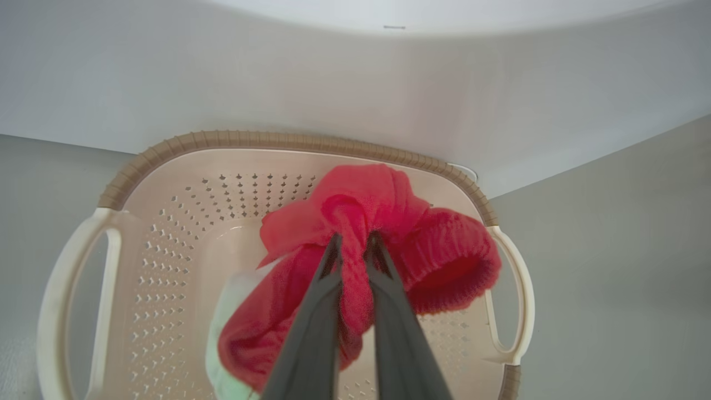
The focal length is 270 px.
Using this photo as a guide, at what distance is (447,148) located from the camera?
225mm

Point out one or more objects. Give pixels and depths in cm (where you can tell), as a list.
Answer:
- basket (278, 139): 18.9 cm
- red garment (438, 261)

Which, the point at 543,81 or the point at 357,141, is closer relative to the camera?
the point at 543,81

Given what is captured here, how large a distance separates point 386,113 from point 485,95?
60 mm

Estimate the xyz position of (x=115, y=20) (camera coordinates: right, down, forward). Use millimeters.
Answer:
(-102, -74, 109)

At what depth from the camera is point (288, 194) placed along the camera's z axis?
250 mm

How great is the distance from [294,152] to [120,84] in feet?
0.35

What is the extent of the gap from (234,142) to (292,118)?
0.137 feet

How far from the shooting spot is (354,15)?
11.1 cm

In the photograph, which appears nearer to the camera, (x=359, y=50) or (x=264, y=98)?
(x=359, y=50)

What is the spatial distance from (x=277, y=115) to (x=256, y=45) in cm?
5.6

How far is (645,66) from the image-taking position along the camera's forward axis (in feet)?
0.44

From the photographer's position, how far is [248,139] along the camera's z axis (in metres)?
0.18

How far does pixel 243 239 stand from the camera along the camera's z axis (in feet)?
0.91

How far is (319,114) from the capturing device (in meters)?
0.18

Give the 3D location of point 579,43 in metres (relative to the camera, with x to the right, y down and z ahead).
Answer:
(0.105, -0.071, 0.122)

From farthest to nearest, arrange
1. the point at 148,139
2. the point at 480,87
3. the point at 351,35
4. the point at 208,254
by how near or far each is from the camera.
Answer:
the point at 208,254
the point at 148,139
the point at 480,87
the point at 351,35

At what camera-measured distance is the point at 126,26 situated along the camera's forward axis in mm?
112
